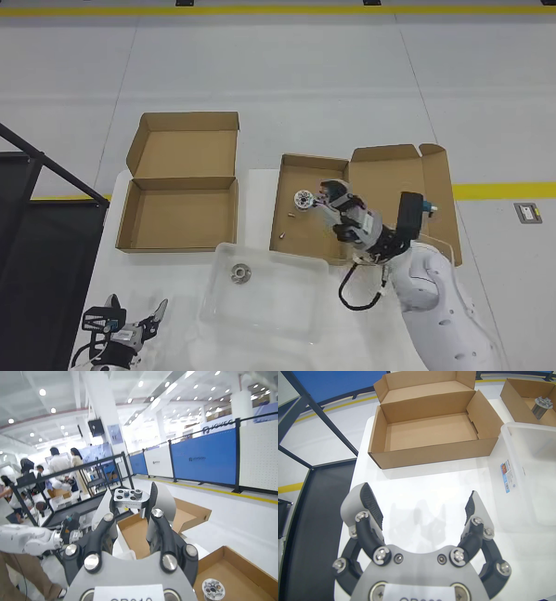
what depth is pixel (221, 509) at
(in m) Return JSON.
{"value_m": 1.35}
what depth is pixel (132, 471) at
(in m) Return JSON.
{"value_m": 4.21}
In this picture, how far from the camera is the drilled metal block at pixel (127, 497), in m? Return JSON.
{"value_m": 0.12}
